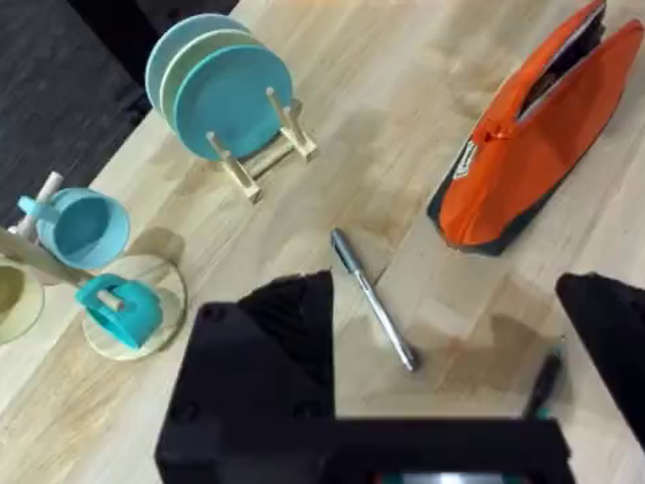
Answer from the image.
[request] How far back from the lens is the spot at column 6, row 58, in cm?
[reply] 187.1
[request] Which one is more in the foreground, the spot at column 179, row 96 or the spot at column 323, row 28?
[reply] spot at column 179, row 96
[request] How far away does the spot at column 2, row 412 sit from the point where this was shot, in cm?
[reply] 45.5
